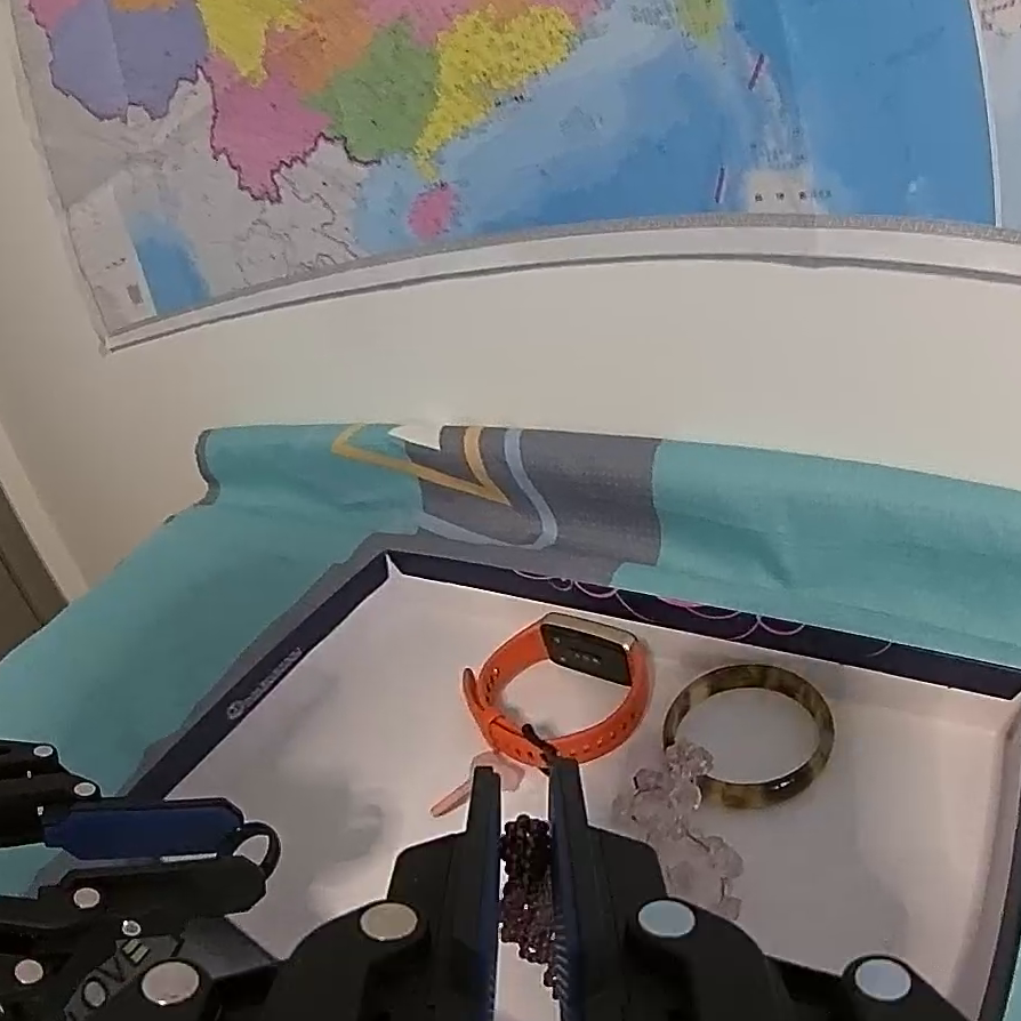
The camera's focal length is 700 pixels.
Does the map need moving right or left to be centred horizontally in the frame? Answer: right
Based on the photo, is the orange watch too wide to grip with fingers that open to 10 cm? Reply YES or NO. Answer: NO
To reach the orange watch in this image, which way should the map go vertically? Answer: down
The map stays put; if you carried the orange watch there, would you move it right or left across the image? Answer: left
